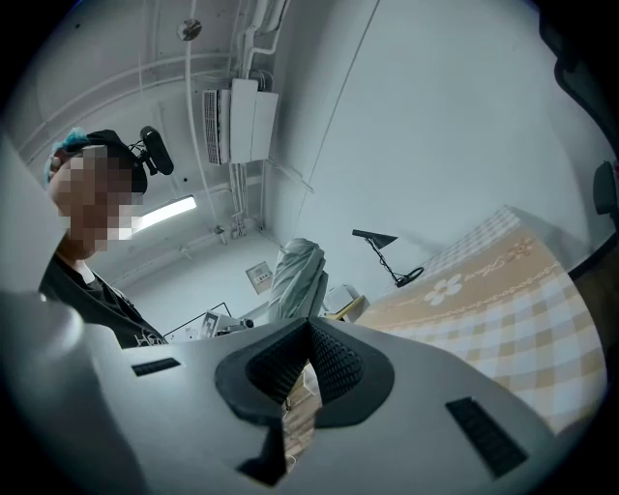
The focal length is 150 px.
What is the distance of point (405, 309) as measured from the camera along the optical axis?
0.56 meters

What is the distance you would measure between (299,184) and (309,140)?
22.09 inches

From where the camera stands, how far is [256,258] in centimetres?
303.5

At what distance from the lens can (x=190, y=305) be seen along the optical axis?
216.3 cm

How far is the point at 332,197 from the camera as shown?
1526 millimetres

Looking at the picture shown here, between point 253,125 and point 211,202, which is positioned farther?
point 211,202

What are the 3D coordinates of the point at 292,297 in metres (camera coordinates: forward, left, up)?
(0.197, 0.023, -0.073)

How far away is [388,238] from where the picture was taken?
898 millimetres

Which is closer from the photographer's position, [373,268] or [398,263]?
[398,263]

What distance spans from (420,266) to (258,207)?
3.00 metres

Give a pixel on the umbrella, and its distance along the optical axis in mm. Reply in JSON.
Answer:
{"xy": [296, 276], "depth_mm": 203}

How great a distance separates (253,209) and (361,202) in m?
2.41

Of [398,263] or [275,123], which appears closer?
[398,263]

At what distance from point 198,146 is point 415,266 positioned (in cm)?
302.1

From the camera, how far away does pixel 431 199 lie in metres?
0.78

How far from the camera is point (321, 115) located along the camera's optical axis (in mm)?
1140

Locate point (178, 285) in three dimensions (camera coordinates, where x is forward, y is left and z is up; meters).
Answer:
(2.243, 2.547, -0.794)

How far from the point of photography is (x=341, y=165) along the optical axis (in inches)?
49.33
